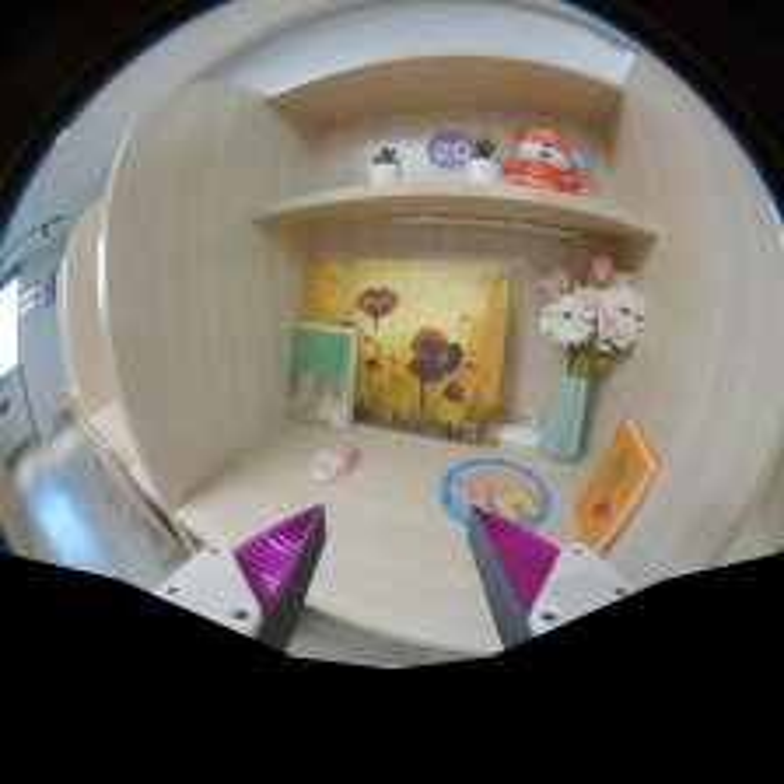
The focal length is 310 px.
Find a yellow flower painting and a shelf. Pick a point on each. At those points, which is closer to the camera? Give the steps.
Yellow flower painting: at (404, 341), depth ≈ 67.7 cm
Shelf: at (456, 204), depth ≈ 45.3 cm
Compare the depths: 45.3 < 67.7
Closer: shelf
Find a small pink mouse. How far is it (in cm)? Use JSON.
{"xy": [337, 460], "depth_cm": 56.6}
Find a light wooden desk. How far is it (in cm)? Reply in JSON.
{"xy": [369, 544], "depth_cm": 42.6}
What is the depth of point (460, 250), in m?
0.631
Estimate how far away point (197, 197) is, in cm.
36.4
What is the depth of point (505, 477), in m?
0.564
